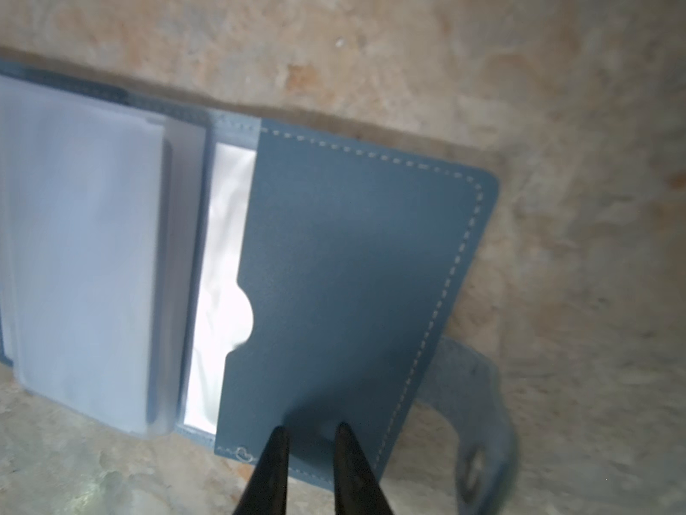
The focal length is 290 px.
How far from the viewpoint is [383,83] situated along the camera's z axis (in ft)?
0.258

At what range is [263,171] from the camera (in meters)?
0.081

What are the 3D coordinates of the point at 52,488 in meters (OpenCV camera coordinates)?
(-0.140, 0.103, 0.115)

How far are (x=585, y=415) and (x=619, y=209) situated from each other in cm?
5.4

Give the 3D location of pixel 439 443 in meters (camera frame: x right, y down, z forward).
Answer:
(0.031, 0.056, 0.095)

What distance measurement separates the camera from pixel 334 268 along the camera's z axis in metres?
0.084

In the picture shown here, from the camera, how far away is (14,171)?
0.075m

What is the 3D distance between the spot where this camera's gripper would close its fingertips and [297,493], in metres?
0.030

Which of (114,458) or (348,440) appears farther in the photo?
(114,458)

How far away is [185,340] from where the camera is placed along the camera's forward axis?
9.2cm

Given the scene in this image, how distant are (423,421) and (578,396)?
0.043m

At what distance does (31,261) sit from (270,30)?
97mm

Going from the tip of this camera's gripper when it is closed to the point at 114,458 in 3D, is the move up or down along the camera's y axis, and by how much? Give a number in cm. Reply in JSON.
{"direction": "down", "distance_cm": 2.4}

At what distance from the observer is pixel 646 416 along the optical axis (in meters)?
0.088

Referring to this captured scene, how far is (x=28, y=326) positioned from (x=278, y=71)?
0.368 ft

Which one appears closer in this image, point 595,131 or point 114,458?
point 595,131

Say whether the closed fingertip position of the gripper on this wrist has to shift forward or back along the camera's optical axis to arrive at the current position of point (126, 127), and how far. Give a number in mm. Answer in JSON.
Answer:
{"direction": "back", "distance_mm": 20}

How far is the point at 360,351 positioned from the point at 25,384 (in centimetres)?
12.1

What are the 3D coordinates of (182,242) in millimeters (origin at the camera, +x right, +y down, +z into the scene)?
(-48, -4, 82)

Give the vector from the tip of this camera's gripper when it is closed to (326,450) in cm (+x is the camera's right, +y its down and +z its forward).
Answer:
(0.8, 0.5, 0.5)

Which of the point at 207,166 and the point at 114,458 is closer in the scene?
the point at 207,166

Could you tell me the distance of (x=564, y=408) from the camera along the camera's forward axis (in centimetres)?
9.0

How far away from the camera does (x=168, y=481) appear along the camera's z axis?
0.107 meters

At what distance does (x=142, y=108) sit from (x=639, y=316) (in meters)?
0.148

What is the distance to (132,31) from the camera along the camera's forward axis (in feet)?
0.263
